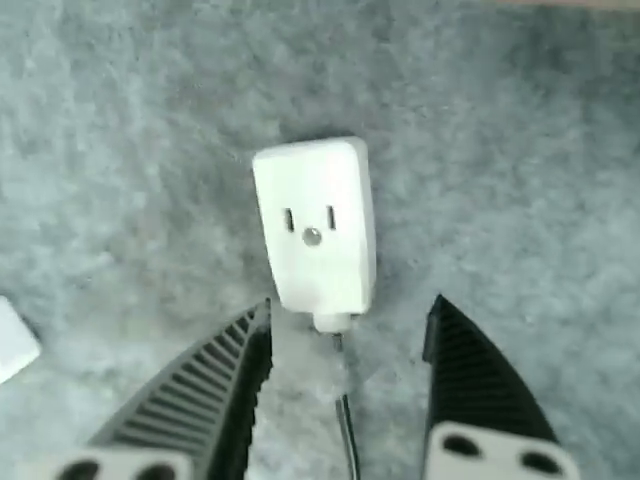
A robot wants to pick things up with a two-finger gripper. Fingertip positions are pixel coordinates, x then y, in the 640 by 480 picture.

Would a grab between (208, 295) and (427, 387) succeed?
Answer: No

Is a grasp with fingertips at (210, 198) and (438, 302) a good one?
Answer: Yes

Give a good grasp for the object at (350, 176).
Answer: [[246, 245], [414, 235]]

